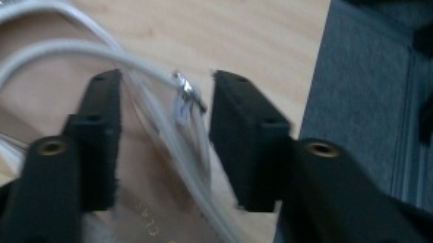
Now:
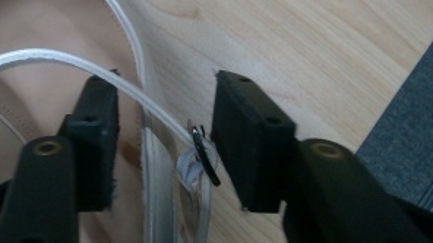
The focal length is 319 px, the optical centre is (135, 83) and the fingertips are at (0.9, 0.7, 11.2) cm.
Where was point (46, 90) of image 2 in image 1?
[46, 106]
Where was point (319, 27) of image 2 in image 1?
[246, 24]
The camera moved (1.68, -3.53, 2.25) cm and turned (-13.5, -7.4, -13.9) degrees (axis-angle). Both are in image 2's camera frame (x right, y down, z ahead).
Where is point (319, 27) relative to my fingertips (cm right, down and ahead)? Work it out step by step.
In image 1: (246, 24)
Lens distortion: small
With the camera's turn undone = (246, 24) rotated by (13.5, 7.4, 13.9) degrees = (326, -26)
Shift in y = -26 - 27 = -53 px
Pixels from centre = -26 - 83 = -109 px
Depth = (focal length * move down - pixels from centre * move ahead) / shift = (319 * (-3.53) - (-109) * 2.25) / (-53) = (-1126.07 - (-245.25)) / (-53) = -880.82 / (-53) = 16.6 cm
Right of the camera = (x - centre x) * depth / focal length = (319 - 135) * 16.6 / 319 = 9.6 cm
Down from the camera = (y - centre y) * depth / focal length = (27 - 83) * 16.6 / 319 = -2.9 cm
From the fingertips = (right, down, depth) - fingertips = (9.6, -2.9, 16.6) - (0.9, 0.7, 11.2) = (8.7, -3.6, 5.4) cm
Would the fingertips close on that exact spot? no
